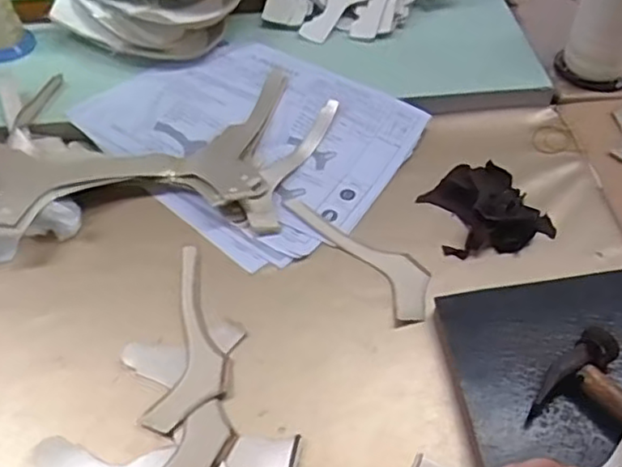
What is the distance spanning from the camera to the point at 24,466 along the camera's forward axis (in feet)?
1.622

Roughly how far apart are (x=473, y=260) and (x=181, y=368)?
10.94 inches

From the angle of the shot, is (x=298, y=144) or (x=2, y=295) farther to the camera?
(x=298, y=144)

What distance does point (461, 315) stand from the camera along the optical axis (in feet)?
1.731

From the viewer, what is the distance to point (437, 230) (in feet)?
2.069

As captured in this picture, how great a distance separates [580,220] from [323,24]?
1.310 feet

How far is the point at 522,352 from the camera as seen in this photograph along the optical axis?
19.64 inches

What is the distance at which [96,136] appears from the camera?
710 mm

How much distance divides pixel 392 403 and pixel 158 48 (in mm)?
498

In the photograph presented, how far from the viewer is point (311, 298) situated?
57.7 centimetres

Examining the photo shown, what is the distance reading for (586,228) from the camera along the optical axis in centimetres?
61.1

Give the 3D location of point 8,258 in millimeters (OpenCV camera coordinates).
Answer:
(-269, 25, 628)

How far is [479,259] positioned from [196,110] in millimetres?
341

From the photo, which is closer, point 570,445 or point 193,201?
point 570,445

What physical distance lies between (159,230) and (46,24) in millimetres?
332

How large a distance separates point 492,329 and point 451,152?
238 millimetres

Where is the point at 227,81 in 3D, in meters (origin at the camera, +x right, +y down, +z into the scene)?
(-0.087, -0.165, 0.747)

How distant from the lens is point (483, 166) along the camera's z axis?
666mm

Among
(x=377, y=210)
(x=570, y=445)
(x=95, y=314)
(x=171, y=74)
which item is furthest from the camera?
(x=171, y=74)

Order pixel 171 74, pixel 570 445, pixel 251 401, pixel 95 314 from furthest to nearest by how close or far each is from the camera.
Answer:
pixel 171 74 → pixel 95 314 → pixel 251 401 → pixel 570 445

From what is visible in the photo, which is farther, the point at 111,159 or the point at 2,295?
the point at 111,159

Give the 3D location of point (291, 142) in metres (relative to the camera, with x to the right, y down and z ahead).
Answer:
(-0.018, -0.095, 0.708)

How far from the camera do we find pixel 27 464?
49.5 cm
